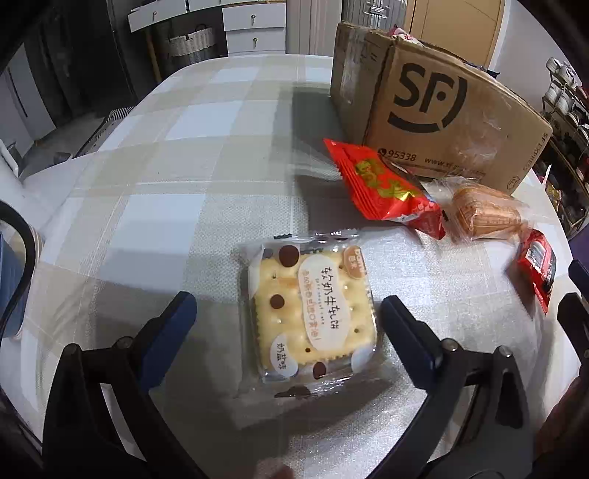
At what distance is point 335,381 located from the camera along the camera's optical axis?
0.11 m

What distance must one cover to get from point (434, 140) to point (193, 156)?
23.4 centimetres

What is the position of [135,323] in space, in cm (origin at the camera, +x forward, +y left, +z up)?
(12.7, 11.3, -6.7)

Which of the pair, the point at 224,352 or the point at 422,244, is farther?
the point at 422,244

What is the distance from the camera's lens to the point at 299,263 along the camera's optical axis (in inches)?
5.45

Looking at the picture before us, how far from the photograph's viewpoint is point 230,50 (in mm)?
1253

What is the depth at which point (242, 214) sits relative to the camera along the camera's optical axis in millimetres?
179

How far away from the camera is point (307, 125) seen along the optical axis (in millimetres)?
250

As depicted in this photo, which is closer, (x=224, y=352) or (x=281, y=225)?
(x=224, y=352)

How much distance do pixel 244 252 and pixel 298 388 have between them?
0.10m

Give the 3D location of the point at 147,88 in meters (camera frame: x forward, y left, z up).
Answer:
(1.426, 1.278, 1.292)

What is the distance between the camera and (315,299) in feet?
0.41

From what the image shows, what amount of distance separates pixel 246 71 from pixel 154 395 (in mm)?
506

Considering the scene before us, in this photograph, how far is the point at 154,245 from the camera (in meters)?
0.16

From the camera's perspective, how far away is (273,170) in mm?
206

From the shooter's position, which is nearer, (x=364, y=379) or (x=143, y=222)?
(x=364, y=379)

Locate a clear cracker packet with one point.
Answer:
[309, 313]

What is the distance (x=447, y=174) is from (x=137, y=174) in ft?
1.07
